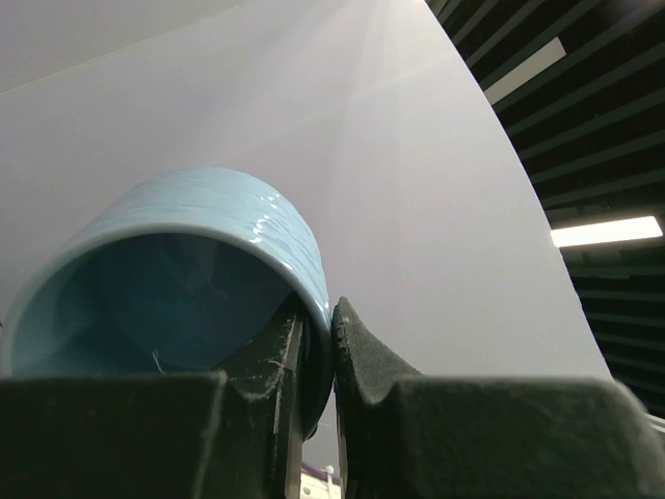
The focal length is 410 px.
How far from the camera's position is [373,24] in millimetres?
762

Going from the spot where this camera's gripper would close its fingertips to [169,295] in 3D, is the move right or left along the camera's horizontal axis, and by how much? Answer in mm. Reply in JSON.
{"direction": "left", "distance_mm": 65}

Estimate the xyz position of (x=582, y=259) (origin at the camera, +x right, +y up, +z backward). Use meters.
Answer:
(1.823, -0.050, -2.859)

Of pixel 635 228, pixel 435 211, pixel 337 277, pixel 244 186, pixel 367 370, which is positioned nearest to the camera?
pixel 367 370

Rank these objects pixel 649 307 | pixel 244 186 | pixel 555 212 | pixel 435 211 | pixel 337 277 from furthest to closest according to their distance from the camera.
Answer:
pixel 555 212
pixel 649 307
pixel 435 211
pixel 337 277
pixel 244 186

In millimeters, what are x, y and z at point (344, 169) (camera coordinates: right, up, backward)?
(34, 143, -710)

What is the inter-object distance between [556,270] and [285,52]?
65.9 cm

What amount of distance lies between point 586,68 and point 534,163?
32.52 inches

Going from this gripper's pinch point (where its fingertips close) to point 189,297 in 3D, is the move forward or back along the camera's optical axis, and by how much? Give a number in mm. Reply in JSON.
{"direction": "forward", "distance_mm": 30}

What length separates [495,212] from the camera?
2.510ft

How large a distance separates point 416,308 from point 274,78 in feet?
1.558

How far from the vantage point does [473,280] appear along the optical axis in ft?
2.441

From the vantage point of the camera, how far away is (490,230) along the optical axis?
0.760 meters

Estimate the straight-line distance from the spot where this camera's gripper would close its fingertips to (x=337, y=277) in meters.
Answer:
0.543

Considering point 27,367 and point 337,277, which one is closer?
point 27,367

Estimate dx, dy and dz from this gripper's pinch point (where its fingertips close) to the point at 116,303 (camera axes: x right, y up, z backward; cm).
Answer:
(-8.1, -0.1, -1.2)

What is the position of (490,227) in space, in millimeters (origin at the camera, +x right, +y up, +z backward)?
(311, 47, -760)

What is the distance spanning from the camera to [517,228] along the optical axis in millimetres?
775

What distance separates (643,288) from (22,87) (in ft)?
10.501

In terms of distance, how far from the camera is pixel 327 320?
4.80 inches

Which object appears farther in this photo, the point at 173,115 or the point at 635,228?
the point at 635,228

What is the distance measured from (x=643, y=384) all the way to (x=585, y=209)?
1.321 meters

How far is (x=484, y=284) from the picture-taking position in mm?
750

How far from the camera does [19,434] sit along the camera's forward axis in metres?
0.031

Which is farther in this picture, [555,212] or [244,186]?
[555,212]

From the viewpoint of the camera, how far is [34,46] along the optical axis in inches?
23.55

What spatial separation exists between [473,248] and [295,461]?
27.80 inches
